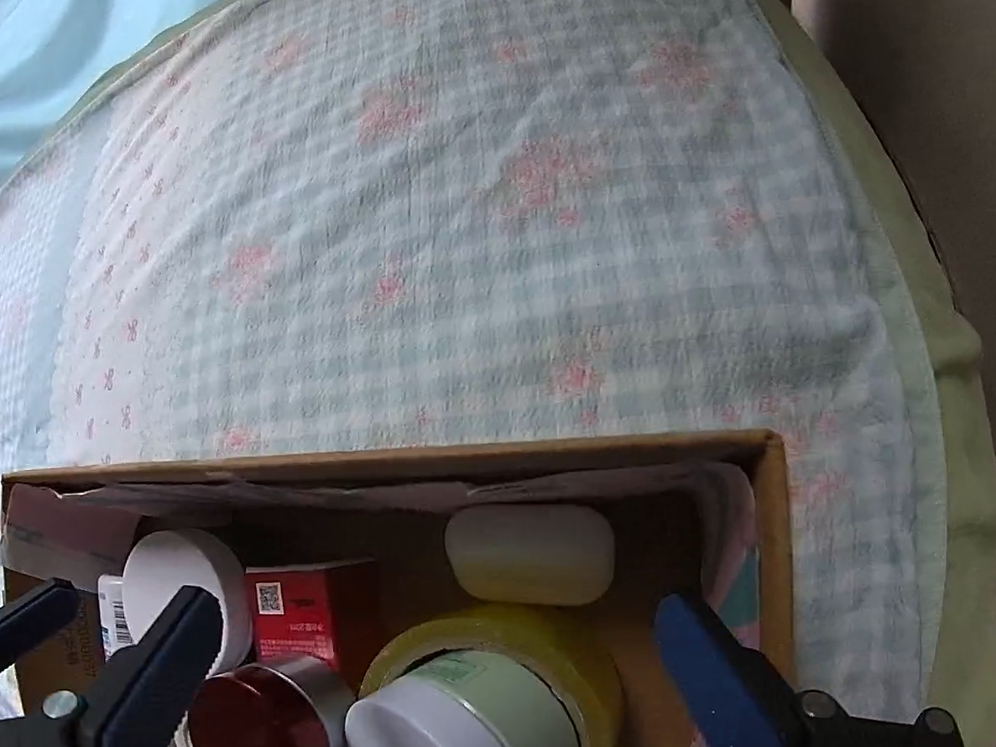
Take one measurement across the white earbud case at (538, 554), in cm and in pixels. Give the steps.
Real size ~ 5.9 cm
Edge pixels: (445, 553), (614, 556)
Size in the image = sqrt((614 - 445)**2 + (556 - 553)**2) = 169 px
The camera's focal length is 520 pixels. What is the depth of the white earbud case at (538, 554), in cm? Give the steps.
Depth = focal length * real size / size in the image = 520 * 5.9 / 169 = 18.2 cm
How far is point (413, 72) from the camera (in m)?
0.249
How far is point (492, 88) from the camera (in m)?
0.229
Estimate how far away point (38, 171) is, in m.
0.440
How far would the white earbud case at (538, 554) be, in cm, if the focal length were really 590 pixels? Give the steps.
Depth = focal length * real size / size in the image = 590 * 5.9 / 169 = 20.6 cm
